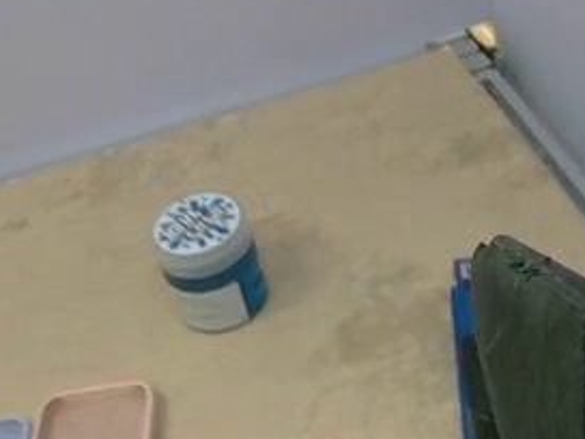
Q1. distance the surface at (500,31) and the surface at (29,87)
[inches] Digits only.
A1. 16.3

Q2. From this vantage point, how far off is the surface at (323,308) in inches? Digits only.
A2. 24.3

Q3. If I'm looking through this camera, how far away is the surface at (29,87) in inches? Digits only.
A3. 31.4

